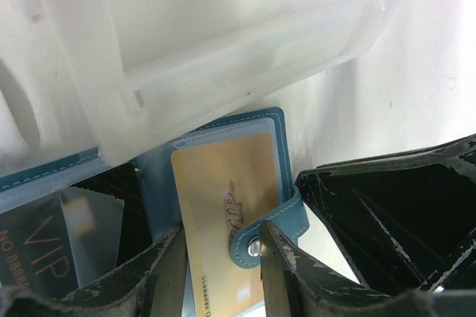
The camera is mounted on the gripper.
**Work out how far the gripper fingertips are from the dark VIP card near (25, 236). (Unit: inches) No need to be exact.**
3

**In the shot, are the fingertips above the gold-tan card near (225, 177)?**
no

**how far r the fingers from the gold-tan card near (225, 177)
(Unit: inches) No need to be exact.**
1

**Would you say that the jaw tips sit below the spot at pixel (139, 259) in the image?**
no

